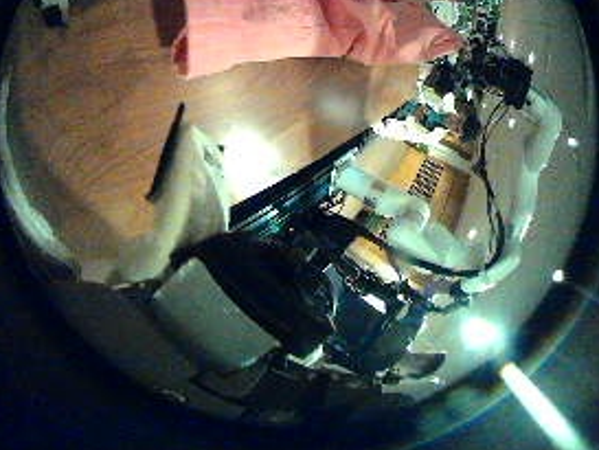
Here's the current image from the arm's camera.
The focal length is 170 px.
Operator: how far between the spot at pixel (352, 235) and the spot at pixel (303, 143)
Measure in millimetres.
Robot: 379 millimetres
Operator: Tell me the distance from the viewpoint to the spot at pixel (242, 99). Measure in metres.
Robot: 0.135 metres
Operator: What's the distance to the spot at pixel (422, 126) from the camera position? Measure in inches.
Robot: 34.0 inches
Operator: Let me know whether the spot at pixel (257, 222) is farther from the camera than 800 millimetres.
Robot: no
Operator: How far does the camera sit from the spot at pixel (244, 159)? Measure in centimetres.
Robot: 20.2 centimetres
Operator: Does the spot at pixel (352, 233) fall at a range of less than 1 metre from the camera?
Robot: yes
